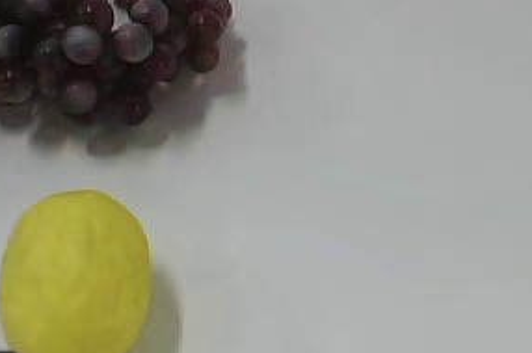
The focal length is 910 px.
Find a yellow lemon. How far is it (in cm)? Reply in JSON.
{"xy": [75, 274], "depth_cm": 33.5}
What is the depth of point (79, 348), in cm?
33.4
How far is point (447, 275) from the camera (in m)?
0.41
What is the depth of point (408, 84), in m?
0.48
